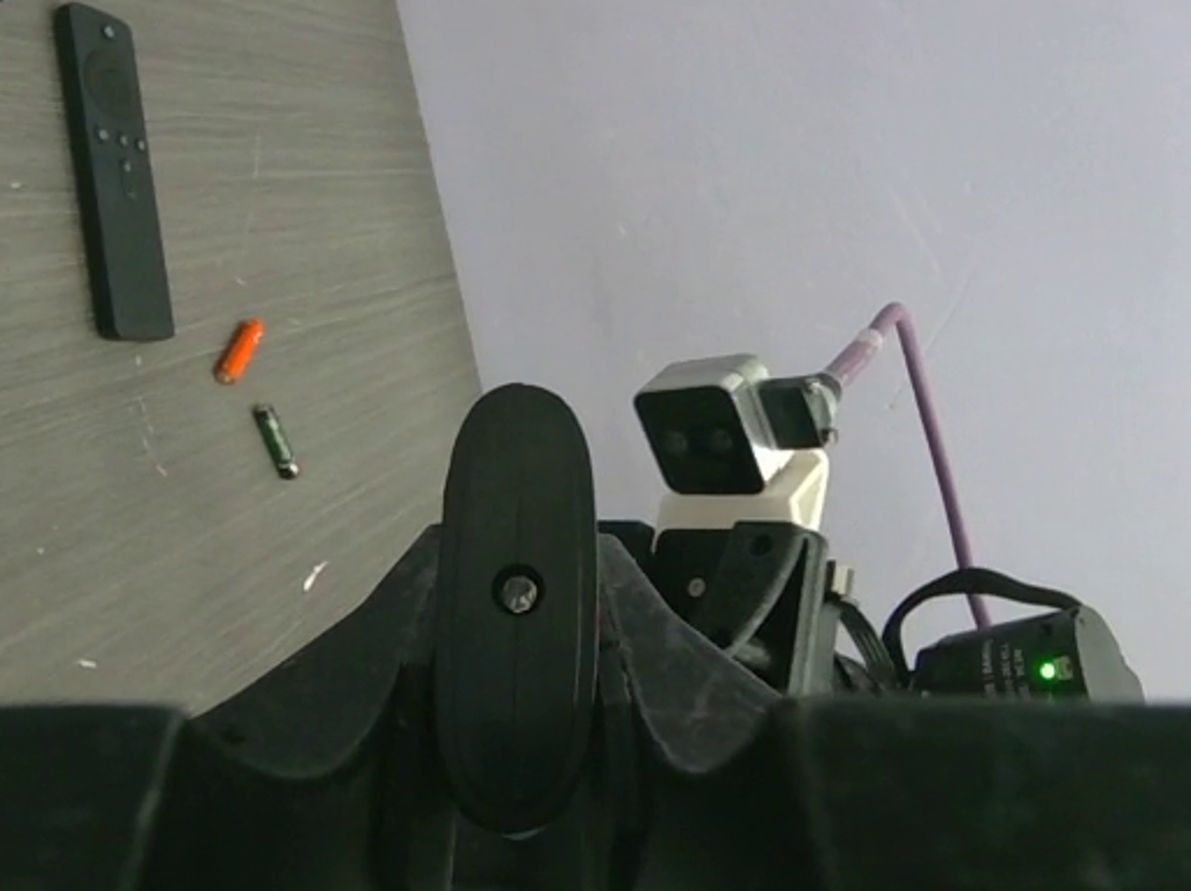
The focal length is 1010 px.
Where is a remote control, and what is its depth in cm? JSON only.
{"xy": [91, 35], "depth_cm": 44.7}
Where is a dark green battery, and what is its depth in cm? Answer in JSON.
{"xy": [261, 409], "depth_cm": 53.8}
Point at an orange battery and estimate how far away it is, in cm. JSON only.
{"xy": [247, 337], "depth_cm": 52.8}
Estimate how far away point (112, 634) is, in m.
0.42
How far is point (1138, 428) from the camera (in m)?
0.70
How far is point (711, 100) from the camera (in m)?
0.74
